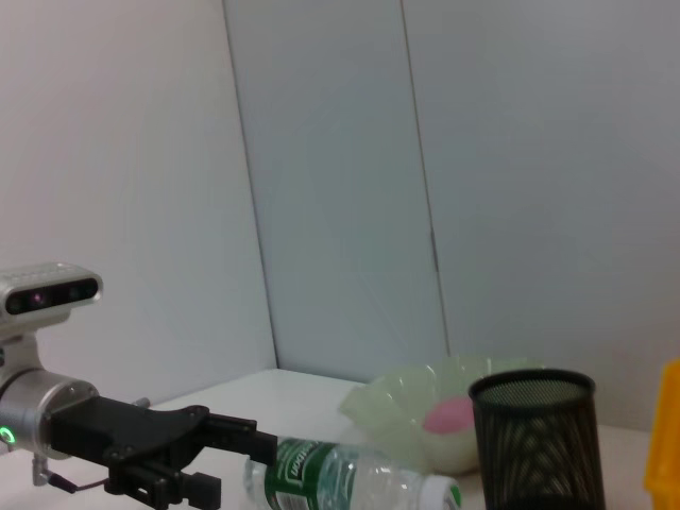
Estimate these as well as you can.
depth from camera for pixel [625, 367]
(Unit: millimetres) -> Approximately 586 millimetres.
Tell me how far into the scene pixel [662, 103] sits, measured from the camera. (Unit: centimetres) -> Approximately 52.4 centimetres.
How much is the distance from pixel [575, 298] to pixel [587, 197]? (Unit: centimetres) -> Approximately 9.7 centimetres.
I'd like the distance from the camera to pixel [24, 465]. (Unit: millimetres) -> Approximately 748 millimetres.
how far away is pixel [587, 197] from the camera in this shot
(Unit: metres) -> Approximately 0.586 metres.
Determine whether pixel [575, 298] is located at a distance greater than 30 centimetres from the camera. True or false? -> True.
